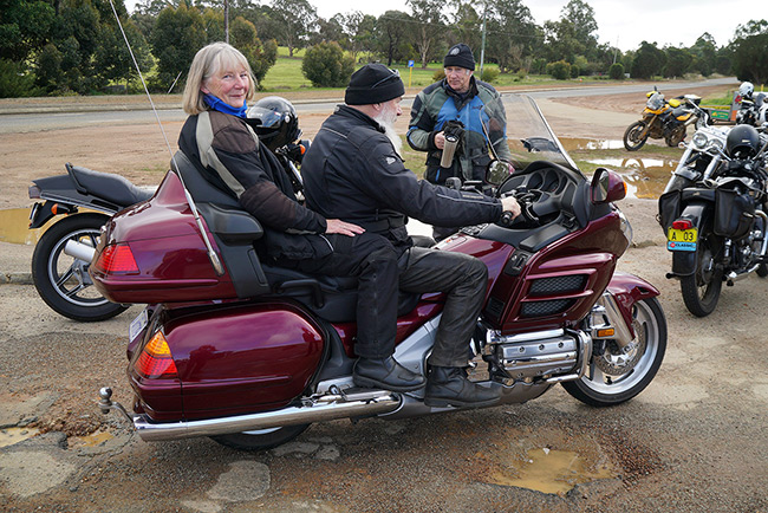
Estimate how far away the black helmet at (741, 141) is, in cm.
560.9
